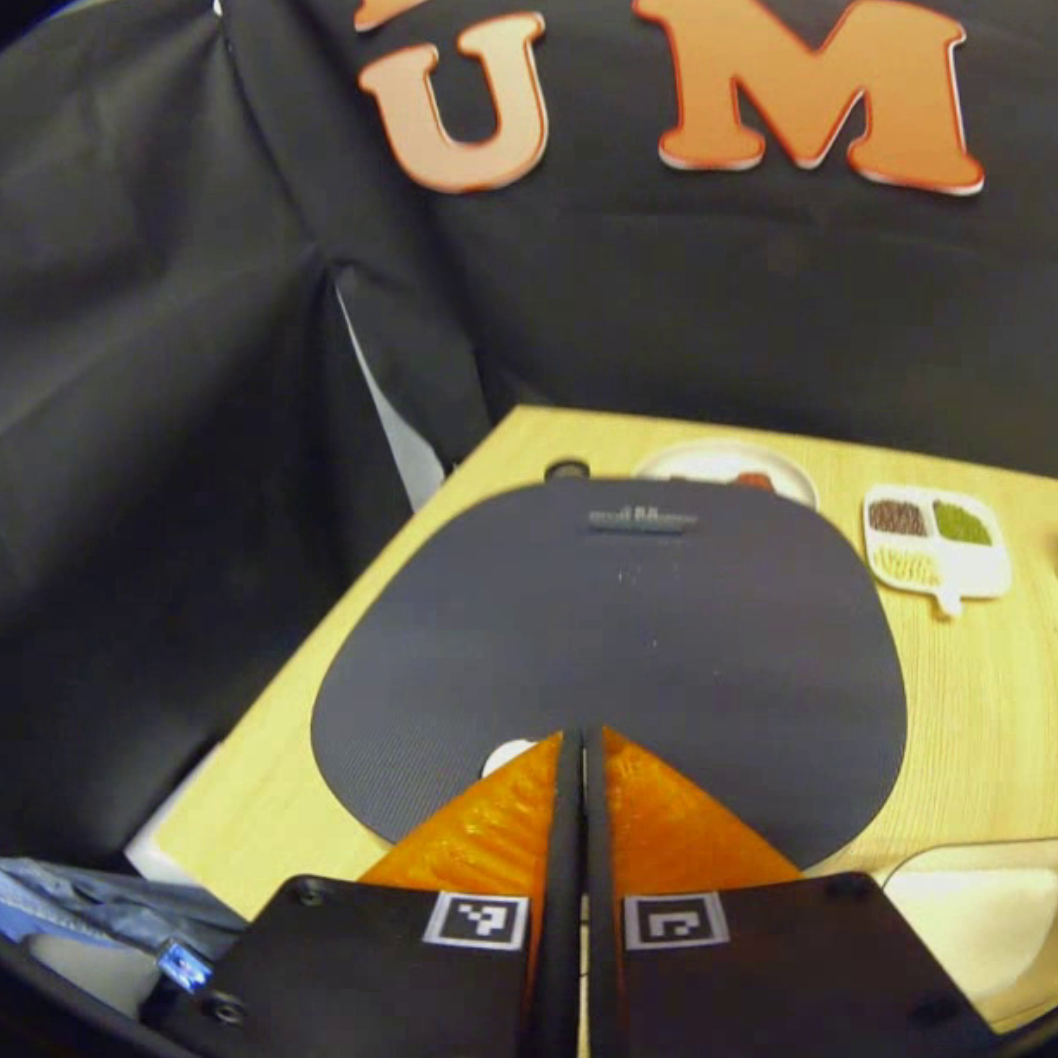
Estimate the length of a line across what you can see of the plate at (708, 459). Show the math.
Actual span ≈ 18.2 cm
Edge pixels: (657, 453), (810, 480)
Span in the image = sqrt((810 - 657)^2 + (480 - 453)^2) = 155 px
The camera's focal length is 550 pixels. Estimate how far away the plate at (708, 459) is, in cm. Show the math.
Distance from the camera = focal length * actual span / span in the image = 550 * 18.2 / 155 = 64.6 cm
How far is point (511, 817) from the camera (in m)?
0.098
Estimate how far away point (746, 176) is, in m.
0.474
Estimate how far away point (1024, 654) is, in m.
0.357
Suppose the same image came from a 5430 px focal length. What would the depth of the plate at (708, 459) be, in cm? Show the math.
Distance from the camera = focal length * actual span / span in the image = 5430 * 18.2 / 155 = 637.6 cm
